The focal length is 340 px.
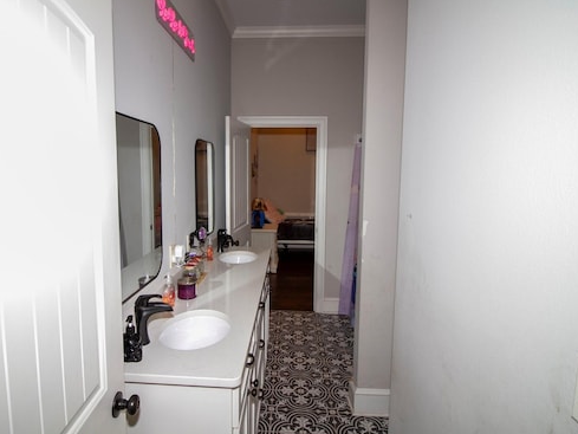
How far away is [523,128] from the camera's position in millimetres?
683

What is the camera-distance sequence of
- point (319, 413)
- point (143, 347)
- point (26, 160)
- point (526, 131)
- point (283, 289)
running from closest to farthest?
point (26, 160) < point (526, 131) < point (143, 347) < point (319, 413) < point (283, 289)

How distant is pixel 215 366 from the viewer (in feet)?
3.84

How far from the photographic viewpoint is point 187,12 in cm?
215

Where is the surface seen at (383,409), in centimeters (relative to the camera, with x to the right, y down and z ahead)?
(61, 126, 230)

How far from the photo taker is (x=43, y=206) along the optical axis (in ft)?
2.02

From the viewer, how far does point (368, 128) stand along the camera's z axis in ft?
6.68

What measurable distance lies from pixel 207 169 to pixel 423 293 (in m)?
2.10

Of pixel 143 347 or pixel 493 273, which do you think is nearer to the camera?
pixel 493 273

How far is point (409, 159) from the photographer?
1.23 m

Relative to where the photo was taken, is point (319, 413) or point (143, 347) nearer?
point (143, 347)

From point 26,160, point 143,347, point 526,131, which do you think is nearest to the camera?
point 26,160

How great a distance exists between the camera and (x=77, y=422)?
29.6 inches

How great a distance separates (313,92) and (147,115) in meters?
2.50

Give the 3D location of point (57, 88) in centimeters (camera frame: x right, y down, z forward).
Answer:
(-47, -26, 64)

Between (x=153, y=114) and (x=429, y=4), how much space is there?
1.29m

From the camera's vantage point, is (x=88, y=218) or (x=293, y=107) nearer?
(x=88, y=218)

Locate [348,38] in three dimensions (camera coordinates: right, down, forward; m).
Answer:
(0.64, -1.95, 3.62)

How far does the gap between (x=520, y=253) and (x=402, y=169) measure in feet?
2.20

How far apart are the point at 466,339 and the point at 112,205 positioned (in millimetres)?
971

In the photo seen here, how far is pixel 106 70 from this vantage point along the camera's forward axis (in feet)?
2.74

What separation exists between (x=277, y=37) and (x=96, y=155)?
341 centimetres

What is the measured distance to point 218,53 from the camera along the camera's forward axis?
3.06m
